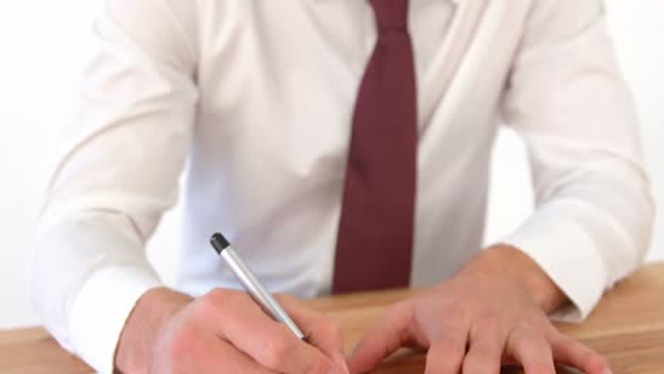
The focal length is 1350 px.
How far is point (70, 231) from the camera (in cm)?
120.9
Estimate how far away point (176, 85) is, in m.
1.35
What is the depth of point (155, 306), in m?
1.09
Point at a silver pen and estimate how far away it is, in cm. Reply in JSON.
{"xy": [253, 284], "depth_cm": 99.3}
